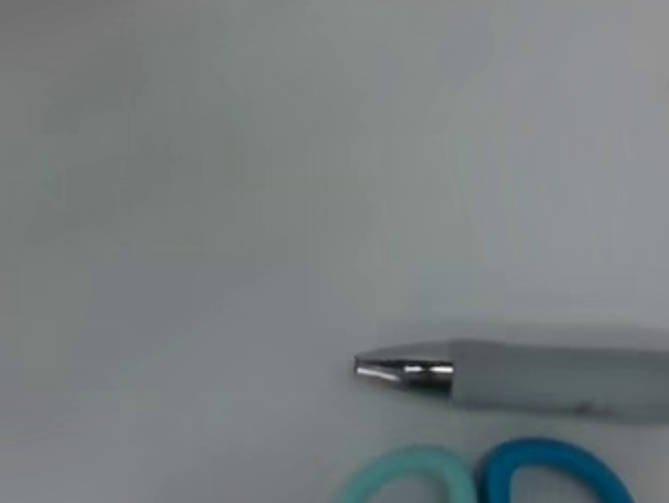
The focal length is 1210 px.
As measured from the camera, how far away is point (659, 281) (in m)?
0.217

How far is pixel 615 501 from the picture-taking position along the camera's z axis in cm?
20.6

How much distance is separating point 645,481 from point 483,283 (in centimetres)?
4.3

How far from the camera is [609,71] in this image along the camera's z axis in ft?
0.741

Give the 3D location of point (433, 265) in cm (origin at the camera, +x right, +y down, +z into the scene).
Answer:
(1.8, 0.2, 21.6)

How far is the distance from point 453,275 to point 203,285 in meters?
0.044

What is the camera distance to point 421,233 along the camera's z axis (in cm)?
21.7

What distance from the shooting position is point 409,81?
0.224m

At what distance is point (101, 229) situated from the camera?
0.215 meters

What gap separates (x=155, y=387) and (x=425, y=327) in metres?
0.048

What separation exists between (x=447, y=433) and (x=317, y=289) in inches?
1.32

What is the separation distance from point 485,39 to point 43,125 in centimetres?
8.3

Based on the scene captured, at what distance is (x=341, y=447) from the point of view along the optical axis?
0.685ft

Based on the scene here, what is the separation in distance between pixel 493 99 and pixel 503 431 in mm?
60

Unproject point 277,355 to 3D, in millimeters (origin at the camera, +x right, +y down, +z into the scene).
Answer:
(-10, 18, 212)

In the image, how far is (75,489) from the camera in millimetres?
205

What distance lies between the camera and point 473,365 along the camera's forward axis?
20.7cm

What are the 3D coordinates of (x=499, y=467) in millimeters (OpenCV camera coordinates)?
(27, 36, 205)
